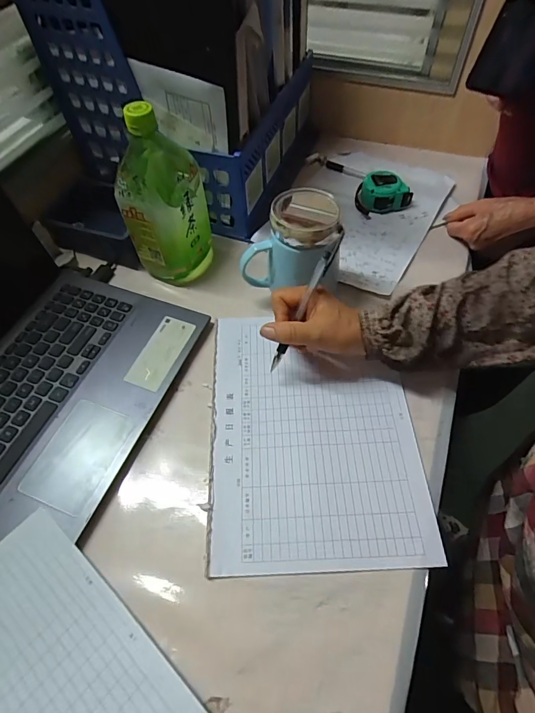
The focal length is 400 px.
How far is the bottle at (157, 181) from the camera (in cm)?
47.9
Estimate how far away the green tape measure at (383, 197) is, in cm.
60.7
